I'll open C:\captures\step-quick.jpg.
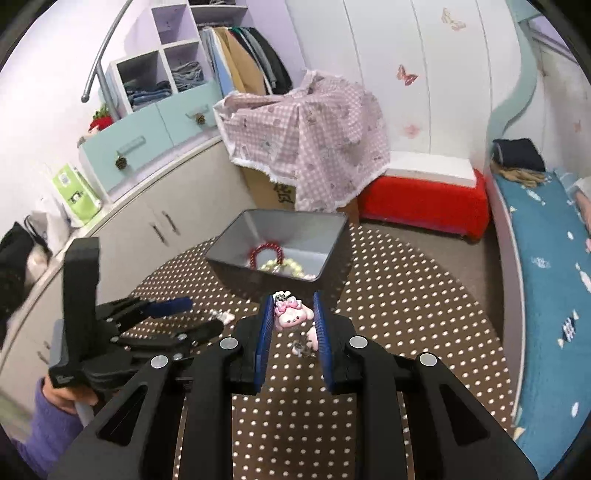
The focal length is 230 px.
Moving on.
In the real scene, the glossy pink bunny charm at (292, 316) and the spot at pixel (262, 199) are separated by 1.109 m, point to point.
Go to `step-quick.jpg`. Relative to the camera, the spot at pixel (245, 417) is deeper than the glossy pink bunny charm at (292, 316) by 0.045 m.
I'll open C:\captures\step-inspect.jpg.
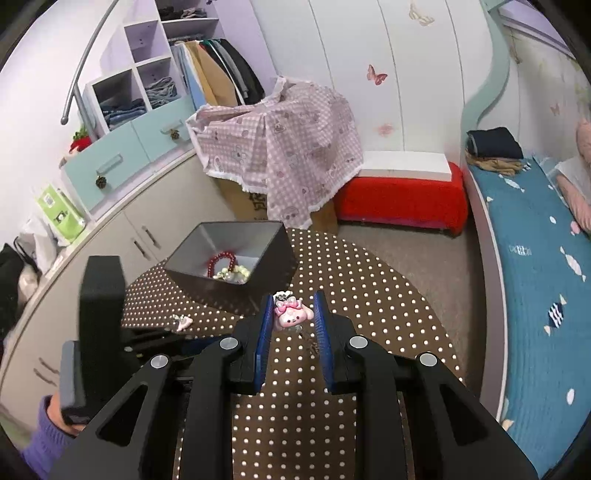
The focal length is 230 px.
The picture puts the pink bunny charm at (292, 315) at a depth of 0.118 m.
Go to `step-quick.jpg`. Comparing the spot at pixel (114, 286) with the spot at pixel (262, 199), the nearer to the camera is the spot at pixel (114, 286).
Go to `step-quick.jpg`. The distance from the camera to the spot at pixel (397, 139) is 1.233 m.
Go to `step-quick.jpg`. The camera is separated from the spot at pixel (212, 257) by 0.262 m.
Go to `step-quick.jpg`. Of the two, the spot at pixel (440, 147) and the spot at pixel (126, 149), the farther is the spot at pixel (440, 147).
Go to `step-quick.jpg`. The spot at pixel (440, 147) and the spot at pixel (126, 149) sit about 1.663 m from each other.
